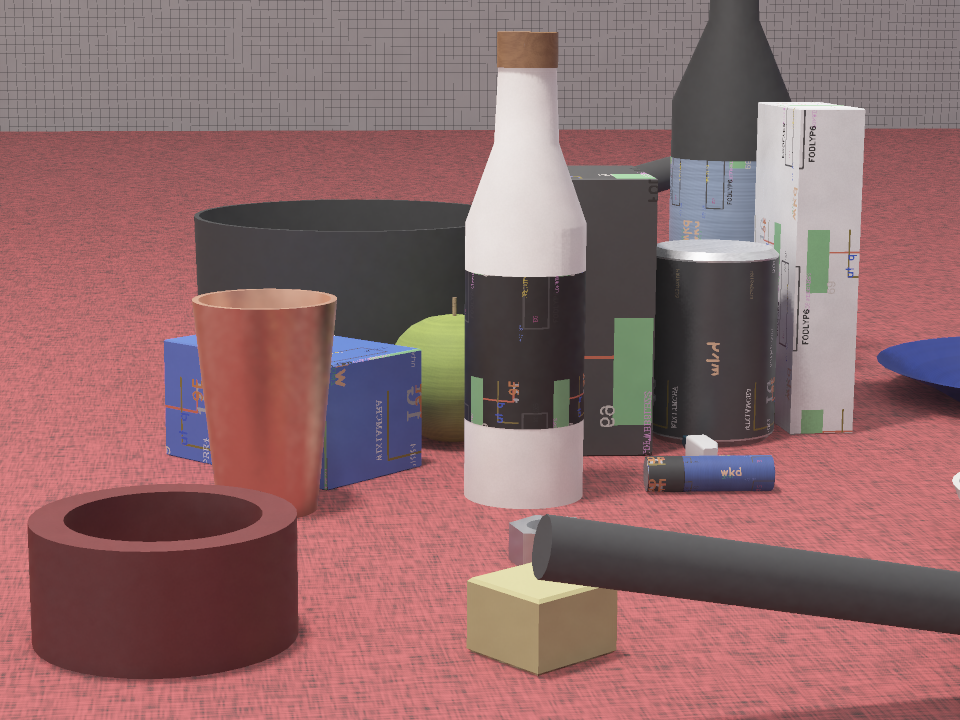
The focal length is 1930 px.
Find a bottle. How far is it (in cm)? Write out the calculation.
Location: (525, 297)
Edges: (523, 508), (527, 32)
Apparent span = √((527 − 523)² + (508 − 32)²) = 476 px
Physical span ≈ 23.1 cm
Depth = focal length × physical span ÷ apparent span = 1930 × 23.1 ÷ 476 = 93.7 cm
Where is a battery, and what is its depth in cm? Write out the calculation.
Location: (709, 473)
Edges: (643, 474), (774, 472)
Apparent span = √((774 − 643)² + (474 − 472)²) = 131 px
Physical span ≈ 6.7 cm
Depth = focal length × physical span ÷ apparent span = 1930 × 6.7 ÷ 131 = 98.7 cm
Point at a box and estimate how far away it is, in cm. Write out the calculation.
Location: (812, 255)
Edges: (801, 434), (811, 102)
Apparent span = √((811 − 801)² + (434 − 102)²) = 332 px
Physical span ≈ 19.1 cm
Depth = focal length × physical span ÷ apparent span = 1930 × 19.1 ÷ 332 = 111.0 cm
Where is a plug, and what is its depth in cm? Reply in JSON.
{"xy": [699, 445], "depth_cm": 103.8}
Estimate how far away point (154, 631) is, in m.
0.700
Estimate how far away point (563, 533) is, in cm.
63.4
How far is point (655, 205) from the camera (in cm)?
104.0
